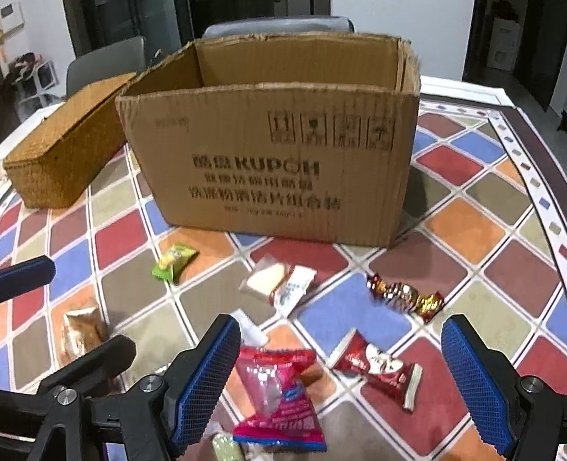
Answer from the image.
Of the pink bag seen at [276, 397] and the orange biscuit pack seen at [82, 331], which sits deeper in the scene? The orange biscuit pack
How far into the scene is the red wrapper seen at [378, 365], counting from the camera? 18.8 centimetres
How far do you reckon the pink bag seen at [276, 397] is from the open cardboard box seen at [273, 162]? 15.6 centimetres
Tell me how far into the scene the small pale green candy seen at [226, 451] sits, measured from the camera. 16.9 centimetres
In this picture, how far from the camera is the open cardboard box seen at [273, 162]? 22.7 centimetres
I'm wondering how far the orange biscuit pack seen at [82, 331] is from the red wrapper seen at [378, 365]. 22.9 centimetres
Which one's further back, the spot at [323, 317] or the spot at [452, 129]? The spot at [452, 129]
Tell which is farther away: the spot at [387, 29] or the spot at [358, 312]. The spot at [387, 29]
